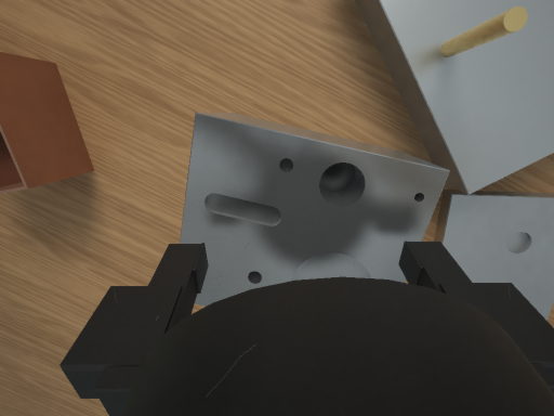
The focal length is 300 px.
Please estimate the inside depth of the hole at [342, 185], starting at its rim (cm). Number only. 2.7
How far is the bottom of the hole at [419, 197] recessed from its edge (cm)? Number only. 0.7
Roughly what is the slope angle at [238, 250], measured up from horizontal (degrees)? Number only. 0
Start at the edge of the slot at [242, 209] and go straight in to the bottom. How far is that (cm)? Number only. 0.3
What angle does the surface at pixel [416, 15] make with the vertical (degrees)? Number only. 90
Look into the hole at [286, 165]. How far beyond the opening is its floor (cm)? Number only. 1.0
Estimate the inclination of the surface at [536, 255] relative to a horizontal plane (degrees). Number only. 0
